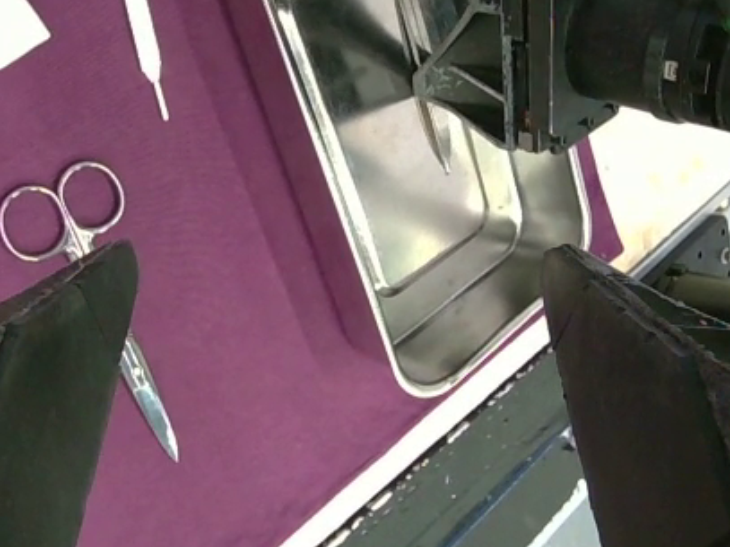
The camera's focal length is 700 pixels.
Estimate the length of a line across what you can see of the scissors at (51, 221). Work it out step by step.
Physical size: about 4.8 cm
Edge pixels: (4, 242), (123, 190)
Size in the image = sqrt((123 - 4)^2 + (242 - 190)^2) = 130 px
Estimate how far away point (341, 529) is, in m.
0.37
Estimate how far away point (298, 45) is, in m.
0.33
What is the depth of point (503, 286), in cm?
40.1
